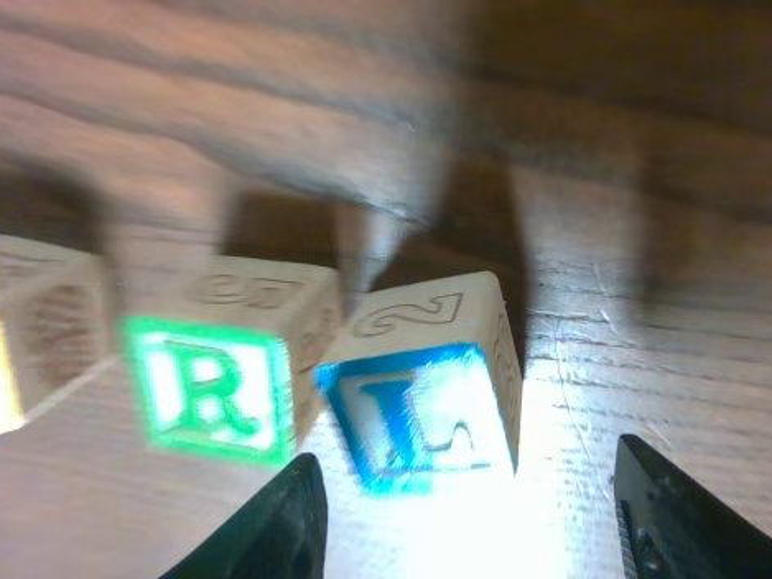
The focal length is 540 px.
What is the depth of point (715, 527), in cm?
6.3
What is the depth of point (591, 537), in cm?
13.7
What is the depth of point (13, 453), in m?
0.16
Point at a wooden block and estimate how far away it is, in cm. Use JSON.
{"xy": [226, 342], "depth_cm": 9.2}
